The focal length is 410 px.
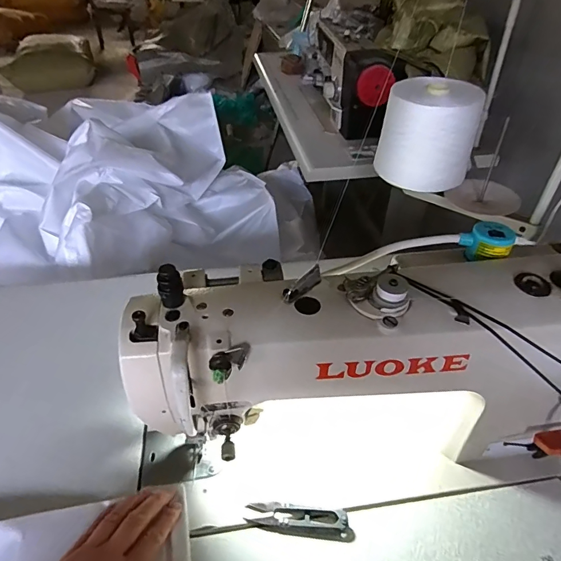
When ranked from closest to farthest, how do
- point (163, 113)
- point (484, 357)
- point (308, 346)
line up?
point (308, 346), point (484, 357), point (163, 113)

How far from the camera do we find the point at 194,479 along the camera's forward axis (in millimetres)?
441

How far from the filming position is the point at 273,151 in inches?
89.39

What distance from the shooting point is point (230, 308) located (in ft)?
1.077

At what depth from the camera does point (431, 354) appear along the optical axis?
329 mm

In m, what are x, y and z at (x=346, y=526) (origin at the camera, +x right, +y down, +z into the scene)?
(0.066, 0.247, 0.407)

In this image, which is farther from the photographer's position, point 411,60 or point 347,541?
point 411,60

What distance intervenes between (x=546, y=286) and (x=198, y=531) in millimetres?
401

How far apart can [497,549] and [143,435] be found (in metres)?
0.390

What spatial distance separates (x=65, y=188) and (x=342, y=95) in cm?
77.4

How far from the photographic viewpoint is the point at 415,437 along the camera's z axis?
0.474 metres

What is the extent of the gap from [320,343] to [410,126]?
521mm

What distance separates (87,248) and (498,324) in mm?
761

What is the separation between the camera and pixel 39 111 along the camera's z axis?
1.321m

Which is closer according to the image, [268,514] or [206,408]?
[206,408]

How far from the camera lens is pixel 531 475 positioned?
17.71 inches

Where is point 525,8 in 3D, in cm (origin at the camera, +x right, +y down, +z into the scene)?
(60.8, -67.5, 100.9)

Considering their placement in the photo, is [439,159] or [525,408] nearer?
[525,408]

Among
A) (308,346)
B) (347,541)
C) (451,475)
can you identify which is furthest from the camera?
(451,475)

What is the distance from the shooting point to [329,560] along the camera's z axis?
0.390 m

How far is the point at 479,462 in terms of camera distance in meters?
0.453

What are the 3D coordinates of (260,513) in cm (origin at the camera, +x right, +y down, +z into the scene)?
(-2.0, 23.8, 41.4)

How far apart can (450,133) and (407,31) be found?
597 mm
